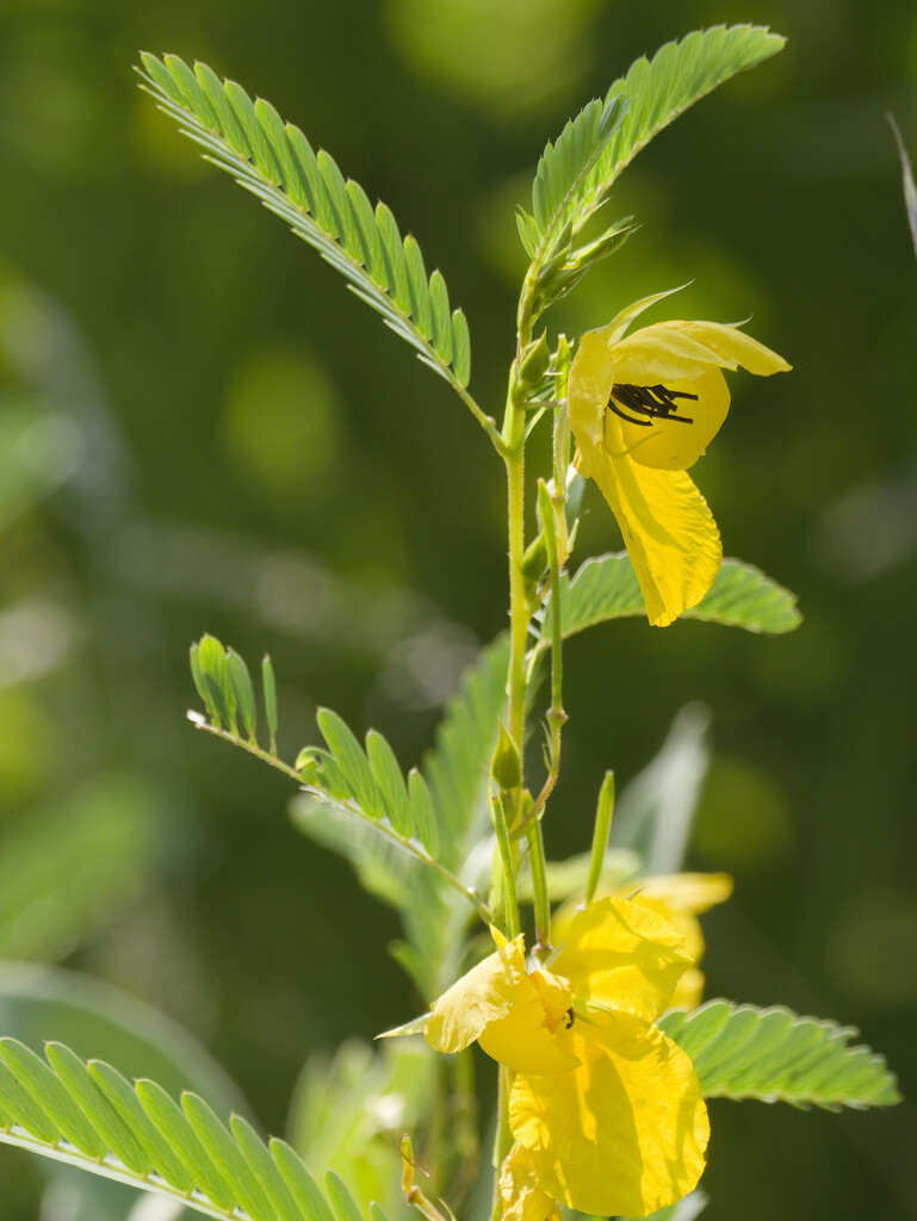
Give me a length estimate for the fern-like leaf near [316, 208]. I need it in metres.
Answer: The real-world length of the fern-like leaf near [316, 208] comes to approximately 0.050 metres.
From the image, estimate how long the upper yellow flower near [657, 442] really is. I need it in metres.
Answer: At its longest, the upper yellow flower near [657, 442] measures roughly 0.034 metres.
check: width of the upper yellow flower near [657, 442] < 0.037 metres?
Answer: yep
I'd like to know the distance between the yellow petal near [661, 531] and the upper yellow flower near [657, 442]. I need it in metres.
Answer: The estimated distance from the upper yellow flower near [657, 442] to the yellow petal near [661, 531] is 0.010 metres.
